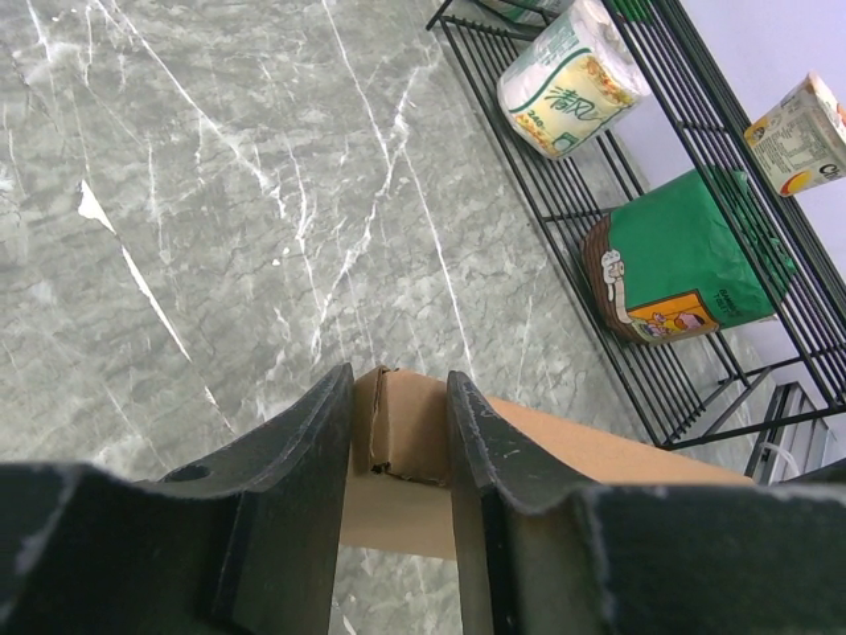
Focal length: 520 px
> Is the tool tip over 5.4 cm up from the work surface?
Yes
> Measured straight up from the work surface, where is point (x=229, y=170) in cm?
0.0
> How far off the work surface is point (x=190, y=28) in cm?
0.0
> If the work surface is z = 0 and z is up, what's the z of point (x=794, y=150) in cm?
16.9
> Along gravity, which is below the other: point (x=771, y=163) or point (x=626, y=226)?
point (x=626, y=226)
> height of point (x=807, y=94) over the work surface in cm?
19.2
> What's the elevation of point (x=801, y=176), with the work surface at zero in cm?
16.3
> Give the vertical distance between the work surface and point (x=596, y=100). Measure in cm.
8.5
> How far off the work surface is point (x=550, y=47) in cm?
7.9
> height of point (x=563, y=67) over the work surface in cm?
8.2
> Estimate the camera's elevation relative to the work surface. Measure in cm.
24.7
